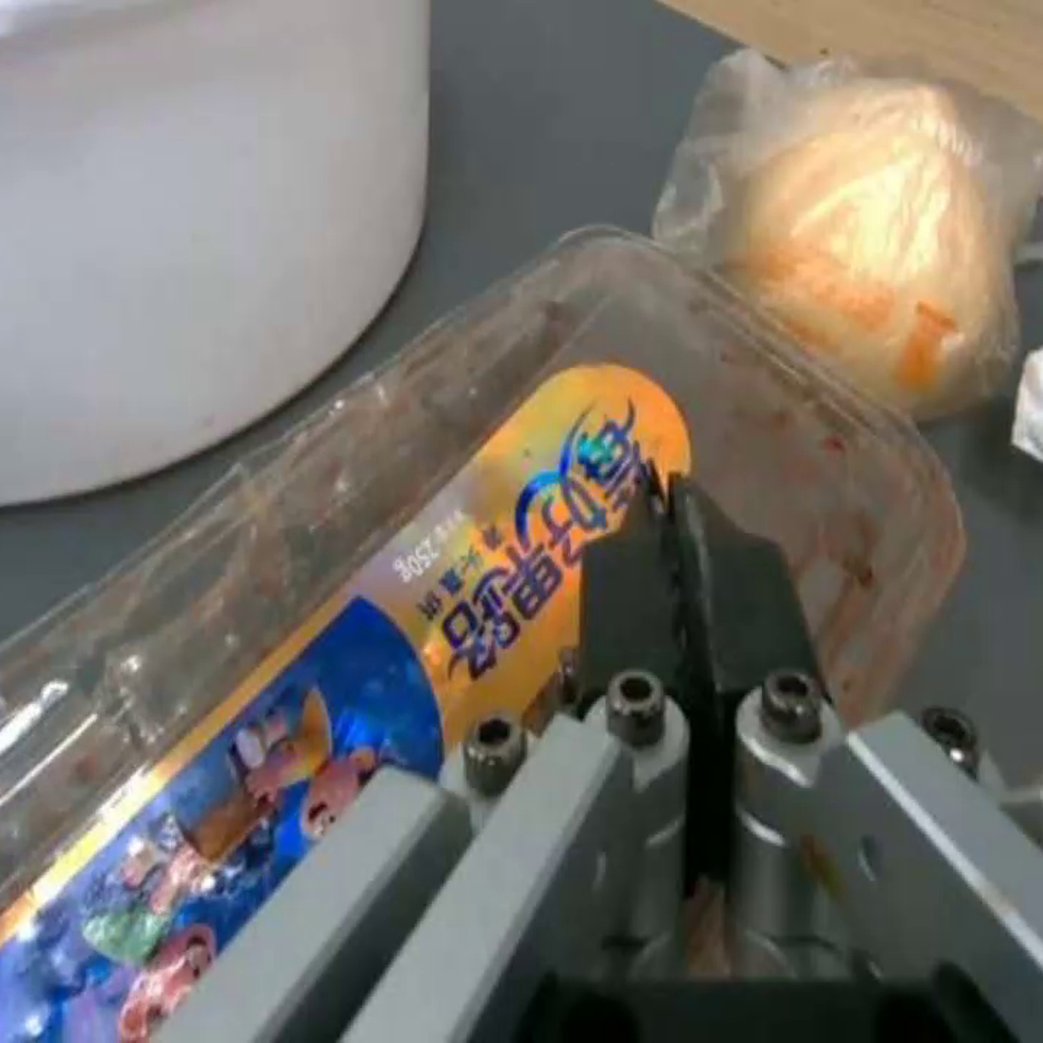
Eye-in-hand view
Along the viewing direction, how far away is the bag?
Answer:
Roughly 17.5 cm.
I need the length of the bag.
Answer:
Roughly 9.6 cm.
